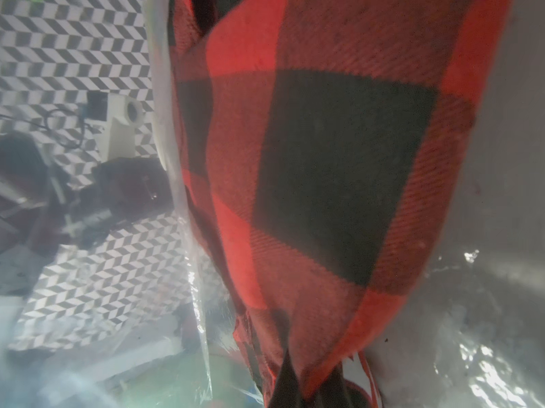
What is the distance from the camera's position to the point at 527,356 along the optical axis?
0.217 feet

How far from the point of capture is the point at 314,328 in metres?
0.077

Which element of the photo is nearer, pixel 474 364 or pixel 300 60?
pixel 300 60

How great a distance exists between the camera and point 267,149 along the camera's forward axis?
0.071m

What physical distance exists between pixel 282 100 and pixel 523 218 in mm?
68

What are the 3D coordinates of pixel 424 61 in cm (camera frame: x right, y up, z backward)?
(3.0, 2.6, -4.4)

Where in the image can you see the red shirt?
[322, 159]

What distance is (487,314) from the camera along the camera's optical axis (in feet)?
0.240

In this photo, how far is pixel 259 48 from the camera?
64 millimetres

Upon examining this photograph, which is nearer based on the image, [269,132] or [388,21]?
[388,21]

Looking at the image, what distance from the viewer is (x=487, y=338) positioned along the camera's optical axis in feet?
0.246

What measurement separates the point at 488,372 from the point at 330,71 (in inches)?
4.28

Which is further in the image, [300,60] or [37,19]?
[37,19]

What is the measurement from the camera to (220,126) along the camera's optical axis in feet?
0.281

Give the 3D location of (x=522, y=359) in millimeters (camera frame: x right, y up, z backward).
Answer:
(79, -46, -68)

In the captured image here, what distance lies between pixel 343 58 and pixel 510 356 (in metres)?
0.100

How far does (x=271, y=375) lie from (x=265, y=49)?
10.9 cm

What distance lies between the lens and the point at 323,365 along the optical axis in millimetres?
67
